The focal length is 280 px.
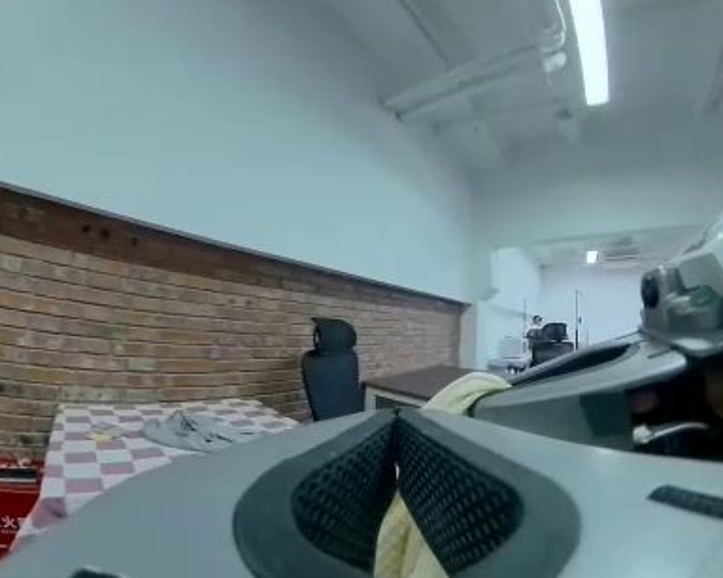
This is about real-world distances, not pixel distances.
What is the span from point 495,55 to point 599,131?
2100 mm

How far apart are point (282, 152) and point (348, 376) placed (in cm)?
113.3

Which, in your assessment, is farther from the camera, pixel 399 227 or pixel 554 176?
pixel 554 176

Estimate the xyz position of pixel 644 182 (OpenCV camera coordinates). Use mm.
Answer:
(2772, -1039, 1906)

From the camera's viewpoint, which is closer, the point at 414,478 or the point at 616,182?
the point at 414,478

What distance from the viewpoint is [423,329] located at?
8.073 ft

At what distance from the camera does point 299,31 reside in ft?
4.191

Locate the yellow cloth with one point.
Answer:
(408,546)

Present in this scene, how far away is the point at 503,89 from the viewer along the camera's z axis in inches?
75.56

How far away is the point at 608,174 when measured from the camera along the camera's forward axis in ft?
7.088

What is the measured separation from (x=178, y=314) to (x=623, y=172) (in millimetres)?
3741

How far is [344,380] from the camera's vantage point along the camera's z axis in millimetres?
1328

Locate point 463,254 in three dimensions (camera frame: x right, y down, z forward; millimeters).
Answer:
(1072, -369, 2861)

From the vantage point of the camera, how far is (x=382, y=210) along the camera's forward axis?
1840 mm

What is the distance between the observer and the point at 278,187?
1254 millimetres

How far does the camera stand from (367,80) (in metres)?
1.735

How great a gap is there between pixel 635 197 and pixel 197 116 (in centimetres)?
349.4

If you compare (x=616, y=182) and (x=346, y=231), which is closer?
(x=346, y=231)
